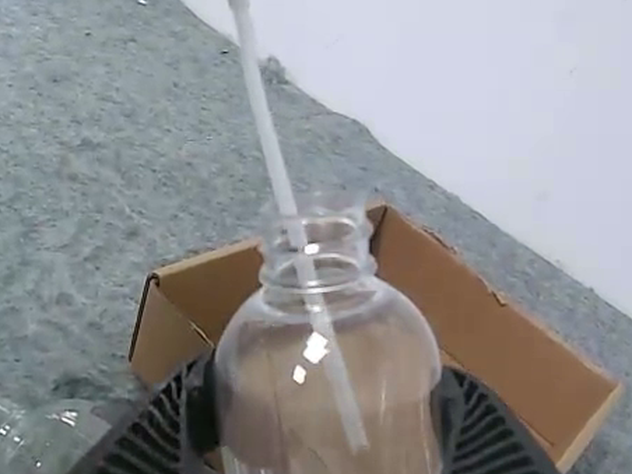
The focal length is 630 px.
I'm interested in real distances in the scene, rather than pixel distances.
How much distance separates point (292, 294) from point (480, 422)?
0.041 meters

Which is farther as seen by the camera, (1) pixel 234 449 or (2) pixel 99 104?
(2) pixel 99 104

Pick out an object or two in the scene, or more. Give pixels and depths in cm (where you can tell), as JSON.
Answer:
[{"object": "clear bottle", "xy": [319, 374]}, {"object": "cardboard box", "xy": [498, 319], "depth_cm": 33.1}]

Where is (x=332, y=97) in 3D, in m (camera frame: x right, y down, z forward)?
(0.014, -0.124, 0.563)

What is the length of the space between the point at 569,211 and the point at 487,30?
0.148m

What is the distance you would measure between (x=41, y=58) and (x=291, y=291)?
0.401m

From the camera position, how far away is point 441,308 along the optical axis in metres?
0.344

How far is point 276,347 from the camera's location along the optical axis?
117 mm

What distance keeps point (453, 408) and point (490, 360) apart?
239mm

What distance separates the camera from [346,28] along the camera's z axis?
1.749 ft

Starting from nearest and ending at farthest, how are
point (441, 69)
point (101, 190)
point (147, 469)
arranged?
point (147, 469), point (101, 190), point (441, 69)

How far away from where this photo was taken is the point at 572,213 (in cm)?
47.2

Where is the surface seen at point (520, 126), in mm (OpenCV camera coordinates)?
(154, -83, 476)

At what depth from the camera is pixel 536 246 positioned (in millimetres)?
495

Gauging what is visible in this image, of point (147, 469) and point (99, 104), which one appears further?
point (99, 104)

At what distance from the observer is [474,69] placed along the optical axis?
0.481 meters

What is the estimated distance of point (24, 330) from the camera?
267 millimetres

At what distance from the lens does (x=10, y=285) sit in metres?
0.284
